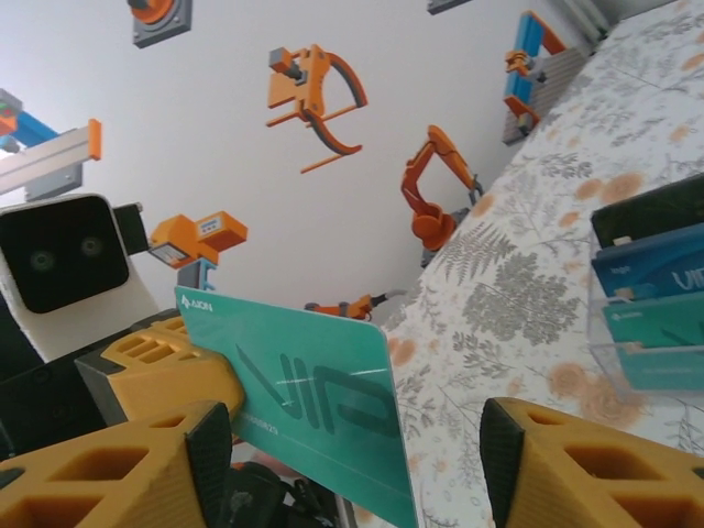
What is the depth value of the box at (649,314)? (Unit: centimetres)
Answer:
About 27.0 cm.
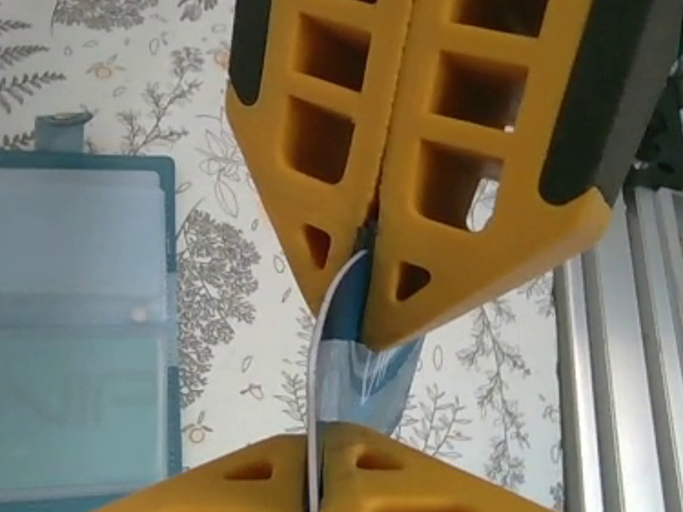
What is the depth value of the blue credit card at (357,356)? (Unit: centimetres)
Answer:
About 10.3 cm.
